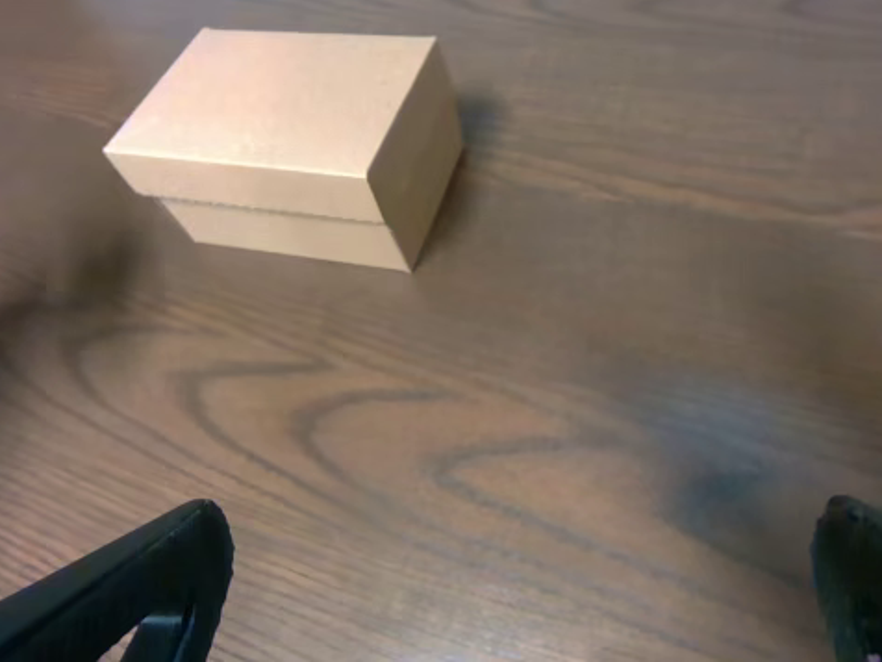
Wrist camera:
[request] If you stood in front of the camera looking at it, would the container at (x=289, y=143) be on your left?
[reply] No
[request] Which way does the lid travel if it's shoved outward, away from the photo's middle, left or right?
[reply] Left
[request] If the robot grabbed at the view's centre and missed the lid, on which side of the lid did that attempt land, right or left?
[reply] Right
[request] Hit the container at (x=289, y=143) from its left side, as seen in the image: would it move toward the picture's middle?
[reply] Yes
